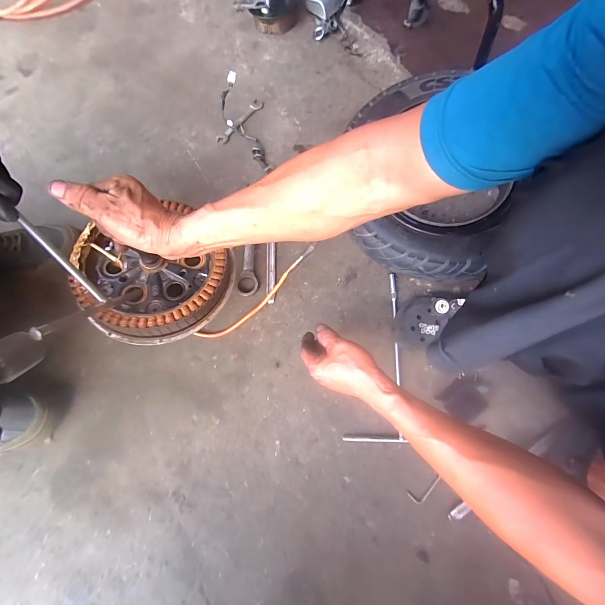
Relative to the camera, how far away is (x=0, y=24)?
2.503ft

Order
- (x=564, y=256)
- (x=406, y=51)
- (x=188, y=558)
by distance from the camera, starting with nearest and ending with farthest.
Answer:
(x=564, y=256) → (x=188, y=558) → (x=406, y=51)

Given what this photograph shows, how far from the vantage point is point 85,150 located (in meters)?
0.651

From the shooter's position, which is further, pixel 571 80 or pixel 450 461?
pixel 450 461

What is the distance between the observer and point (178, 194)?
0.618 metres

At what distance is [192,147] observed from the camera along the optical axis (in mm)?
644

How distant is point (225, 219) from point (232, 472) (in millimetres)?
411

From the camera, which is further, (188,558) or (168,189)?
(168,189)

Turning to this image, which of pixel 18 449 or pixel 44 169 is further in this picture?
pixel 44 169

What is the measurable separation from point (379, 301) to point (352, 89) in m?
0.480

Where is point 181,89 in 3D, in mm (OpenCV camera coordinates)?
(-291, -513, 698)

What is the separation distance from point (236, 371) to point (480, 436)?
37.7cm

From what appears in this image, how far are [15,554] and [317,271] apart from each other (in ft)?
2.158

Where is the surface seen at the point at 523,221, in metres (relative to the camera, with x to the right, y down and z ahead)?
(0.122, -0.045, 0.160)

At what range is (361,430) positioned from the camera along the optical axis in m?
0.489

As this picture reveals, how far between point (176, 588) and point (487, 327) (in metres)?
0.581

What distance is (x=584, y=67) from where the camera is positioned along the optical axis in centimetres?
13.8

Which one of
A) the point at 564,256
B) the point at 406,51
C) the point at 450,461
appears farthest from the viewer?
the point at 406,51

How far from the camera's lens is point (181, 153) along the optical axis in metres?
0.640

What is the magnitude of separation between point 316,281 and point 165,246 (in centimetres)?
32.0

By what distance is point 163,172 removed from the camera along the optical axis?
0.626 meters

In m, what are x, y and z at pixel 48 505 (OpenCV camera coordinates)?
(-0.405, 0.325, 0.463)

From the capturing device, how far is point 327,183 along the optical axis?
254 mm
